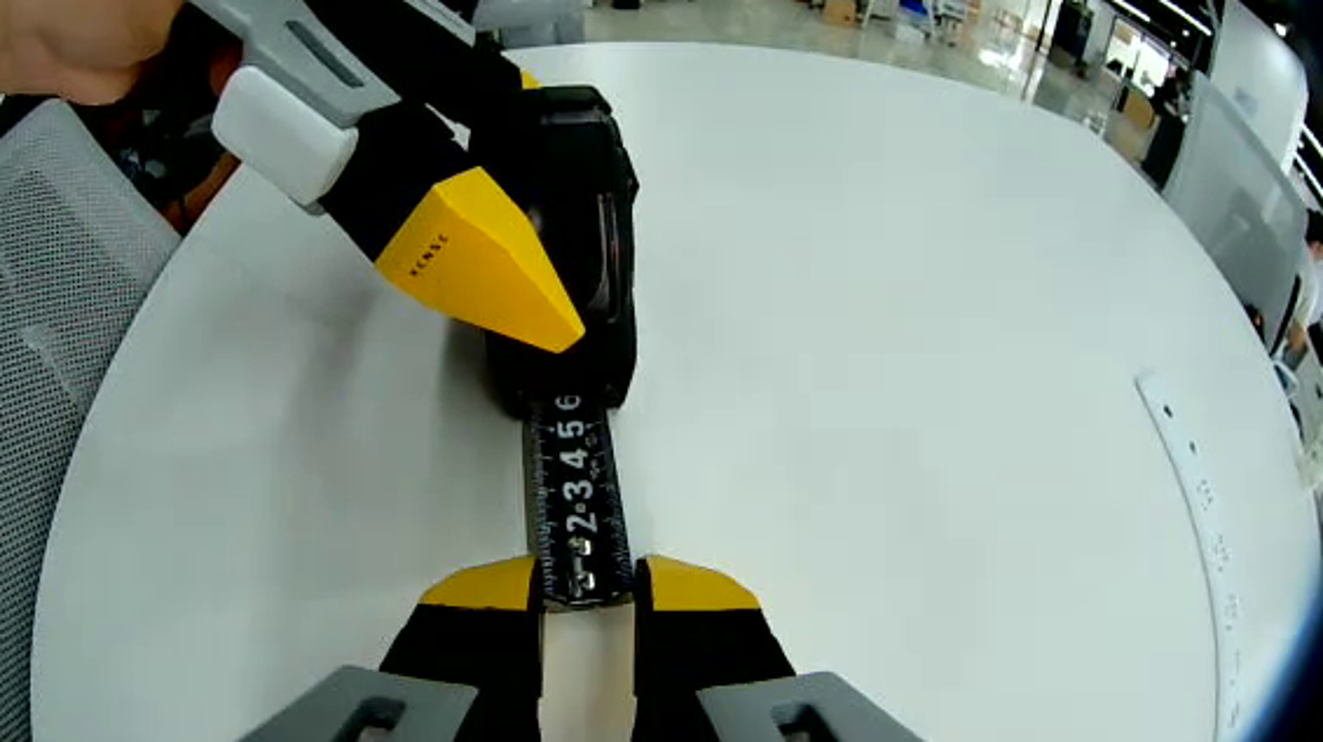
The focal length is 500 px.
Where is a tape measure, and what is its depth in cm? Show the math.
Pixel: (577, 525)
Endpoints: (530, 509), (620, 494)
Apparent span = √((620 − 530)² + (509 − 494)²) = 91 px
Real span ≈ 2.3 cm
Distance from the camera = focal length × real span / apparent span = 500 × 2.3 / 91 = 12.6 cm
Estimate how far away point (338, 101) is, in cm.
8.2
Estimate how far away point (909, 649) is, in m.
0.099
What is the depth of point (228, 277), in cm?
21.2
